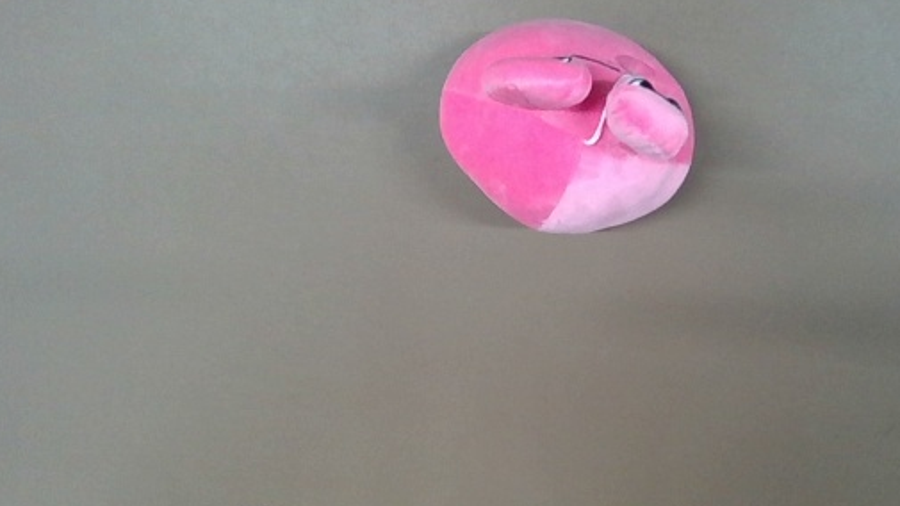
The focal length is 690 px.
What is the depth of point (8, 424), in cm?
69.5
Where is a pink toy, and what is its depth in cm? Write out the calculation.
Position in the image: (567, 129)
Edge pixels: (566, 22), (566, 232)
Apparent span = 232 − 22 = 210 px
True span ≈ 14.1 cm
Depth = focal length × true span / apparent span = 690 × 14.1 / 210 = 46.3 cm
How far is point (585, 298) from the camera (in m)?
0.614
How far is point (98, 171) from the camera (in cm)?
61.8
